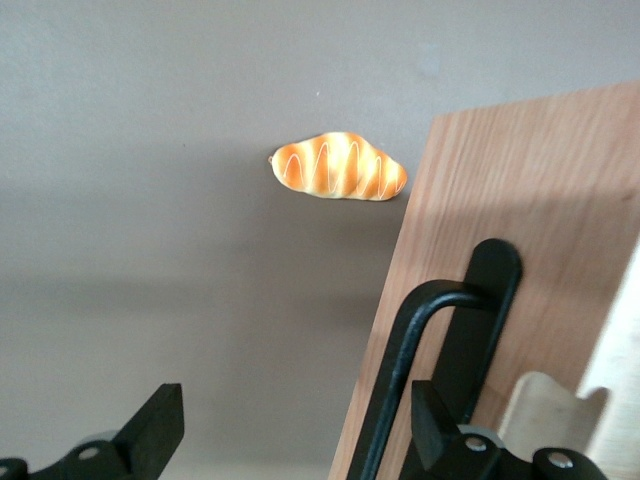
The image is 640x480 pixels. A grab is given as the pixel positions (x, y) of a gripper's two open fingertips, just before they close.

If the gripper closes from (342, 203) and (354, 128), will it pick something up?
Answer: Yes

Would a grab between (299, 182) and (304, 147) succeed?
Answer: No

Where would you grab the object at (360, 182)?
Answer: [[335, 207], [343, 122]]

